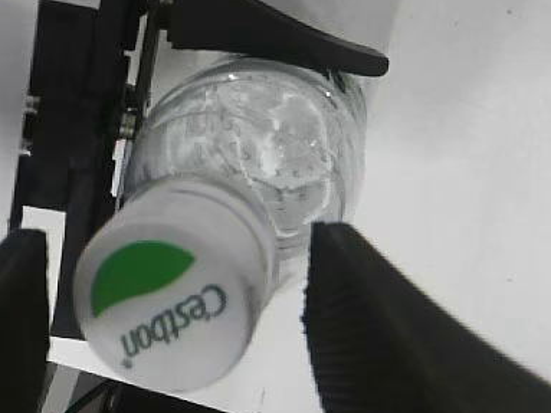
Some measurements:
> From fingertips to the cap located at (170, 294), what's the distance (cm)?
0.5 cm
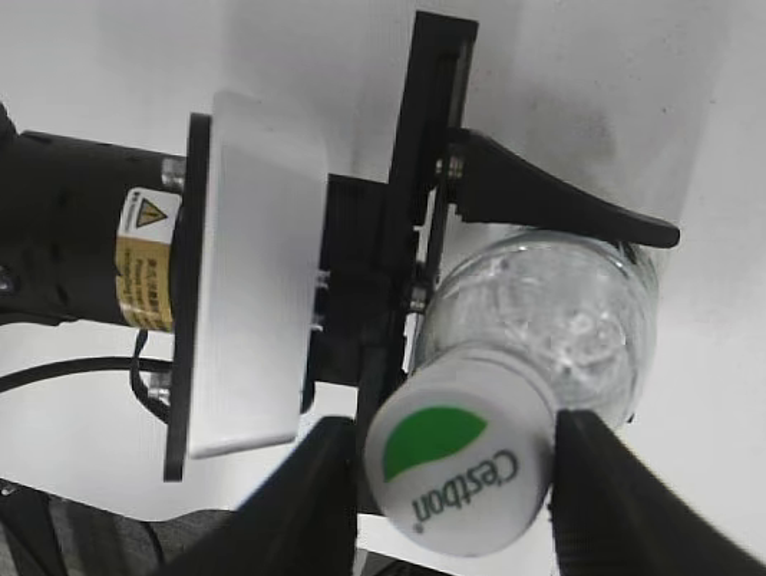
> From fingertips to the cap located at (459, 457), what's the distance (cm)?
0.2 cm
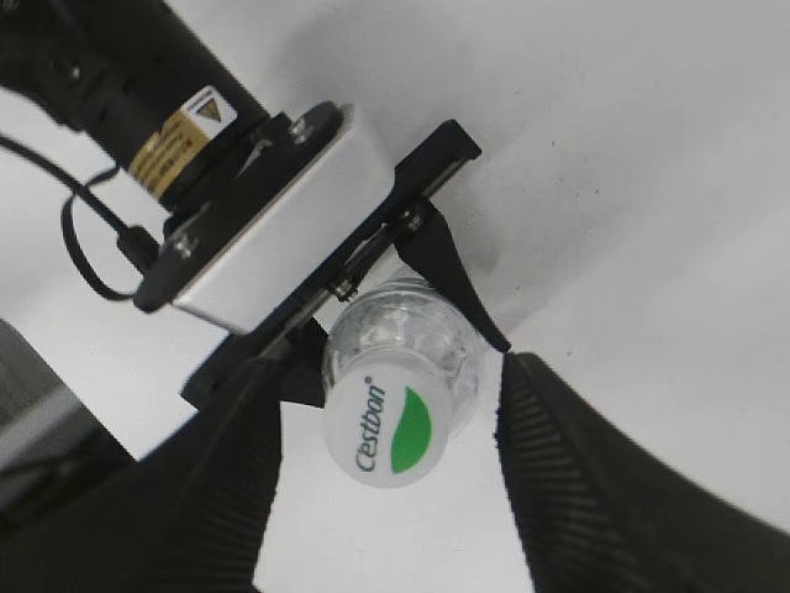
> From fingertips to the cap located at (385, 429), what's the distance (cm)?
4.4 cm
